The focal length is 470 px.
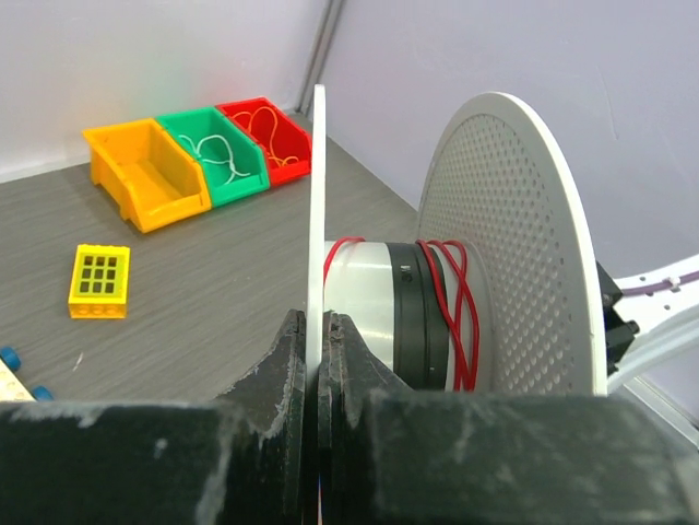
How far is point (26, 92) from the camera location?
639mm

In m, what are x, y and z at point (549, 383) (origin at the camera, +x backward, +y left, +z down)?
(-0.124, -0.052, 0.031)

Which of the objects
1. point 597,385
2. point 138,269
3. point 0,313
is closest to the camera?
point 597,385

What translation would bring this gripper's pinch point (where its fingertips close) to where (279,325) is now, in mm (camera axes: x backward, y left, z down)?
(-522, 92, 71)

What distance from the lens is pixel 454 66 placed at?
857 mm

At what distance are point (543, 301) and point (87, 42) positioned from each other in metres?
0.755

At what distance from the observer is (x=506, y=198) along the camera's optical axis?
155 millimetres

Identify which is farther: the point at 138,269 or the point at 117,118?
the point at 117,118

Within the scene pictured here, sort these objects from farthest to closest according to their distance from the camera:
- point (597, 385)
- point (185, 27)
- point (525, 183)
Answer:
point (185, 27) → point (525, 183) → point (597, 385)

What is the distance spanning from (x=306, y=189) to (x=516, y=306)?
30.90 inches

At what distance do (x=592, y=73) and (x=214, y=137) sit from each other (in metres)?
0.625

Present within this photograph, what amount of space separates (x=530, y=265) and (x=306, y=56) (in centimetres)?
99.8

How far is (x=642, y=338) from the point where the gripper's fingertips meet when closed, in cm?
42.3

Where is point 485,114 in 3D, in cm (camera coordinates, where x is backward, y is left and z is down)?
(-17.5, -5.0, -5.4)

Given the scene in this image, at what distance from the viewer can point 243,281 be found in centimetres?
70.1

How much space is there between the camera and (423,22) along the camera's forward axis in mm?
865

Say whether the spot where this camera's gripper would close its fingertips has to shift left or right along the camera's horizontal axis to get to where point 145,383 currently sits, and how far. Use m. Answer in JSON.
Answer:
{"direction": "left", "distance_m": 0.233}

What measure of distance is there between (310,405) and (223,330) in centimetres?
56.0

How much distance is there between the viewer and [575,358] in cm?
11.4

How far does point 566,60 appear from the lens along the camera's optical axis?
743 mm

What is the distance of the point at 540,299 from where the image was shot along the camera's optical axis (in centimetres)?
13.0

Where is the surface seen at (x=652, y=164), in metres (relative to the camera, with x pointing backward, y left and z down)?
(-0.718, -0.452, -0.146)

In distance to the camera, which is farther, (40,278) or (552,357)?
(40,278)

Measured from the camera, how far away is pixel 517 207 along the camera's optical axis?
14.6 centimetres

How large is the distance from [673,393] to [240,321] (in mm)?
751

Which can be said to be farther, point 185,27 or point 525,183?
point 185,27

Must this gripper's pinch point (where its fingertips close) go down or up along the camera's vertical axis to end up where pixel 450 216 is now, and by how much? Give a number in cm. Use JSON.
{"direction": "up", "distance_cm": 3.9}
